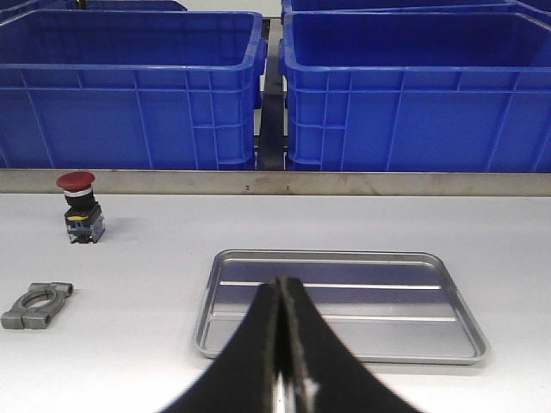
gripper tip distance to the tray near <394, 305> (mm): 304
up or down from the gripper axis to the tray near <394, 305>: down
